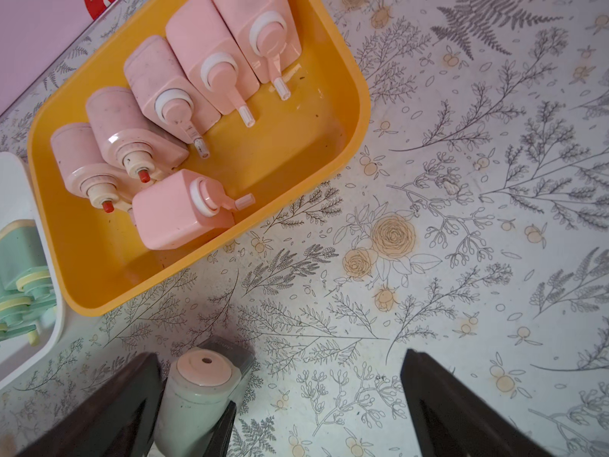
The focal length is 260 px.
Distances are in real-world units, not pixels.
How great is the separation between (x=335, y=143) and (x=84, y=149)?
256 mm

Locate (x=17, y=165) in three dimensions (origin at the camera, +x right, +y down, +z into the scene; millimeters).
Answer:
(-370, -76, 292)

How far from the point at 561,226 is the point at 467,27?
184 mm

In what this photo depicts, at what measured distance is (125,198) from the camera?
0.281m

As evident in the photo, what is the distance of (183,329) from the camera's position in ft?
0.967

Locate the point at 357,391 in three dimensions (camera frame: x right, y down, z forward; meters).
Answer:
(0.049, 0.144, 0.252)

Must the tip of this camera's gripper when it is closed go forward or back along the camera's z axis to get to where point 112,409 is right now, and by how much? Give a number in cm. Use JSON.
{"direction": "back", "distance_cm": 3.1}

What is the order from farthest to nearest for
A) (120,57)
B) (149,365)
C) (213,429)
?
1. (120,57)
2. (213,429)
3. (149,365)

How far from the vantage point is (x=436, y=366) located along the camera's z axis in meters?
0.088

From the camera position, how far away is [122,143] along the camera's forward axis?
225mm

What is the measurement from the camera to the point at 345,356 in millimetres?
256

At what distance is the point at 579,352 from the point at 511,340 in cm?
4.3

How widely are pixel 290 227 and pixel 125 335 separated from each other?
0.256m

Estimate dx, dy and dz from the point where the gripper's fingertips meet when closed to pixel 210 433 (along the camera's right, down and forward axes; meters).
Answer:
(-0.066, 0.101, 0.102)

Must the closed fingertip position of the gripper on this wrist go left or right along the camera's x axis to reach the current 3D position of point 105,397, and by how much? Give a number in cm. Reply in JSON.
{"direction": "left", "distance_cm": 4.7}

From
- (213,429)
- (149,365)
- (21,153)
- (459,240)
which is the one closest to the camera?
(149,365)

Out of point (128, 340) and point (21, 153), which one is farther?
point (21, 153)

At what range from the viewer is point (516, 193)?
0.237 metres

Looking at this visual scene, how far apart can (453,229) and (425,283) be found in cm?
5.2

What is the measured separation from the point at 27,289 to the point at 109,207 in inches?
5.44

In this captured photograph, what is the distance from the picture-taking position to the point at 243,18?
0.691 feet

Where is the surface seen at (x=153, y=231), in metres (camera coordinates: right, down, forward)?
(-0.137, 0.003, 0.218)

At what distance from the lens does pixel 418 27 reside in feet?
0.858

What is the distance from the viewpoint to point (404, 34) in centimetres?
26.4

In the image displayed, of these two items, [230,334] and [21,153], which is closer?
[230,334]

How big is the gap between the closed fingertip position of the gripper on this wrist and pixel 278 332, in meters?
0.185
